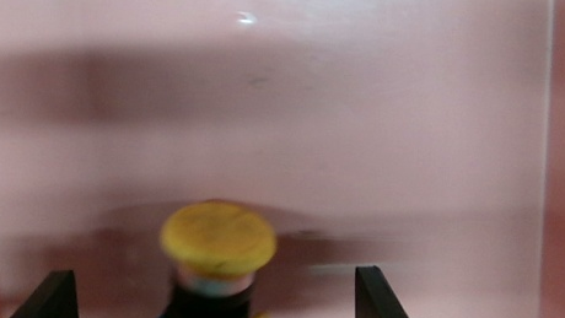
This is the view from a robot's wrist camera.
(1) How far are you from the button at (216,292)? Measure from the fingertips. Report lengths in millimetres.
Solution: My estimate: 4 millimetres.
